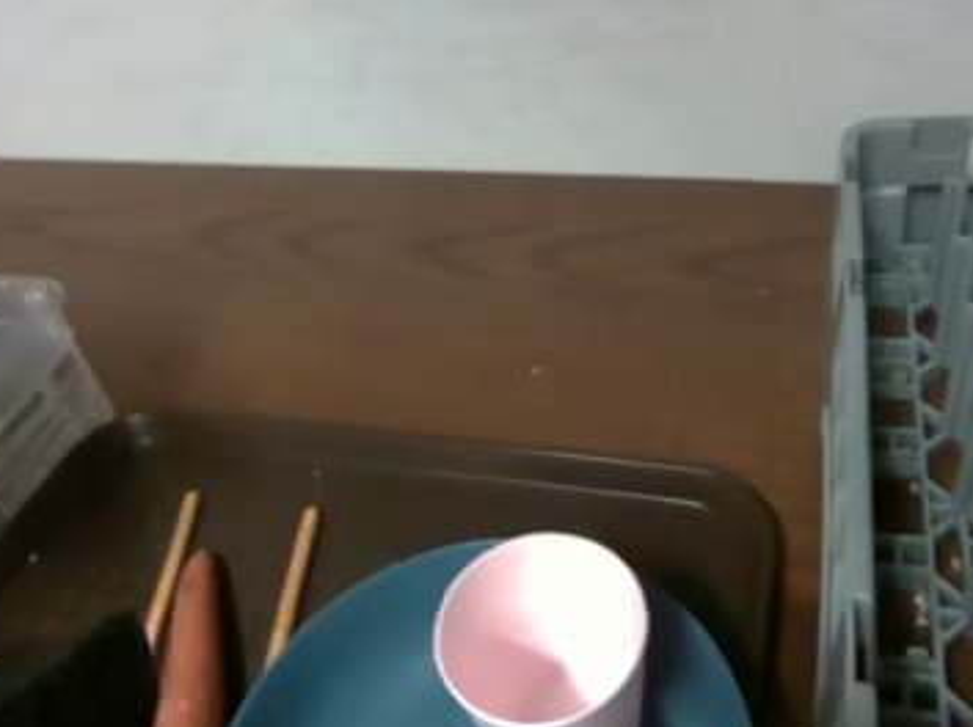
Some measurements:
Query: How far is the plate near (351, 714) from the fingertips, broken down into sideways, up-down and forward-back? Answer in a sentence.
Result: I can touch the plate near (351, 714) with my fingertips by moving 9.2 cm to the left, 22.1 cm down and 20.4 cm forward.
